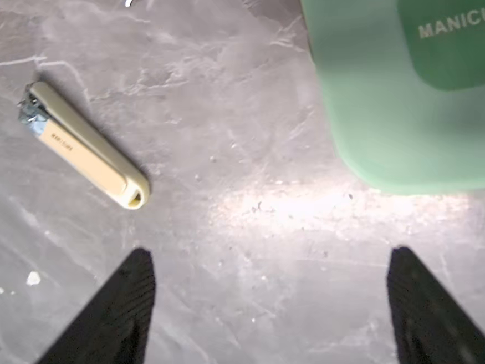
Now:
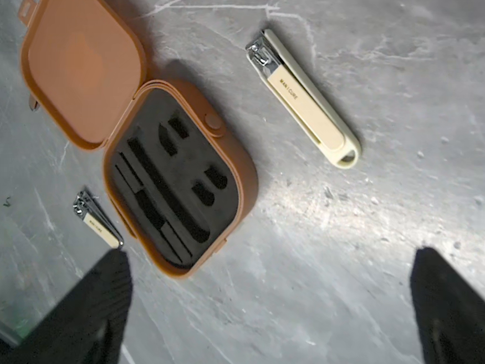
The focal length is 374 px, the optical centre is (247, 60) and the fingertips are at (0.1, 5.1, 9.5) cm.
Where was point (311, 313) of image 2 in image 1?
[150, 357]
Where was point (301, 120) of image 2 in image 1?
[83, 171]
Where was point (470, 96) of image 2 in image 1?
[223, 112]
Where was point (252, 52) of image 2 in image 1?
[21, 111]
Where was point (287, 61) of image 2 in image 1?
[58, 112]
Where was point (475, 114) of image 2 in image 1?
[231, 128]
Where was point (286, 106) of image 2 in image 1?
[67, 160]
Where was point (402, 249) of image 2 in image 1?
[205, 272]
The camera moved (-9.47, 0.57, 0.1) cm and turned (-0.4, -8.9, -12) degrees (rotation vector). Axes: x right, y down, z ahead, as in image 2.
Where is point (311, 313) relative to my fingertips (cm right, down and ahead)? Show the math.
Match in image 1: (150, 357)
Lens distortion: small
With the camera's turn undone = (150, 357) rotated by (0.4, 8.9, 12) degrees = (154, 322)
Shift in x = 154 - 311 = -157 px
Pixels from centre = 154 - 247 = -93 px
Depth = (focal length * move right - pixels from centre * move ahead) / shift = (374 * (-9.47) - (-93) * 0.1) / (-157) = (-3541.78 - (-9.3)) / (-157) = -3532.48 / (-157) = 22.5 cm
Right of the camera ~ 3.8 cm
Down from the camera ~ 14.2 cm
Offset = (right, down, depth) - fingertips = (3.8, 14.2, 22.5) - (0.1, 5.1, 9.5) = (3.7, 9.1, 13.0) cm
If I closed now, would that point be between the fingertips? no
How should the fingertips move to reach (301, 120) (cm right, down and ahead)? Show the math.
Match in image 1: (83, 171)
Lens distortion: small
With the camera's turn undone = (83, 171) rotated by (0.4, 8.9, 12) degrees = (131, 133)
Shift in x = 131 - 301 = -170 px
Pixels from centre = 131 - 247 = -116 px
Depth = (focal length * move right - pixels from centre * move ahead) / shift = (374 * (-9.47) - (-116) * 0.1) / (-170) = (-3541.78 - (-11.6)) / (-170) = -3530.18 / (-170) = 20.8 cm
Right of the camera ~ 3.0 cm
Down from the camera ~ 3.1 cm
Offset = (right, down, depth) - fingertips = (3.0, 3.1, 20.8) - (0.1, 5.1, 9.5) = (2.9, -2.0, 11.3) cm
If I closed now, would that point be between the fingertips? no
